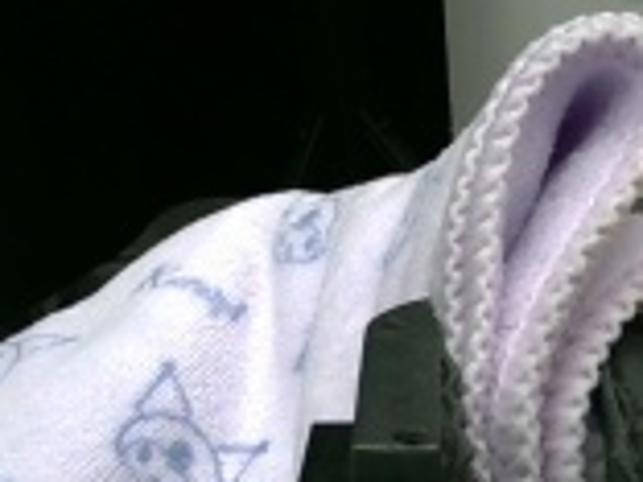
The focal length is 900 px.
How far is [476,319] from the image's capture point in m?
0.091

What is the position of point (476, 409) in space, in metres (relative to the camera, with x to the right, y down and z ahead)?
(0.016, 0.017, 0.088)

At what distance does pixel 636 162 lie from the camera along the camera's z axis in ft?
0.307

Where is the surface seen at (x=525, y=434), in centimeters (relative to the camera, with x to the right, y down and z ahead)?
(2.0, 1.9, 8.5)

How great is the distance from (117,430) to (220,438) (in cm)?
2.1

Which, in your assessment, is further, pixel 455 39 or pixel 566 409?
pixel 455 39

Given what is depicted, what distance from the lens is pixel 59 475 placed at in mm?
144

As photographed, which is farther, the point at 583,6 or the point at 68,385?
the point at 583,6

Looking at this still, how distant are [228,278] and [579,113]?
104 mm

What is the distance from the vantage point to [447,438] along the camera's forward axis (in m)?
0.079

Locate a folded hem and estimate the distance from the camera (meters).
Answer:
(546, 339), 0.088 meters

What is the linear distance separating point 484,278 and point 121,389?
0.092 metres

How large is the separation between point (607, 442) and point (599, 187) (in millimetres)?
28

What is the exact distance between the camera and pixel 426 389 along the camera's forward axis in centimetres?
8.2

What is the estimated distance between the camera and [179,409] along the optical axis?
16.6 centimetres

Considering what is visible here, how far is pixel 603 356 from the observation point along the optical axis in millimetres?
89

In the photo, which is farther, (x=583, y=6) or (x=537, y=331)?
(x=583, y=6)

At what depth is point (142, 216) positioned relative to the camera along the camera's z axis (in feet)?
4.470
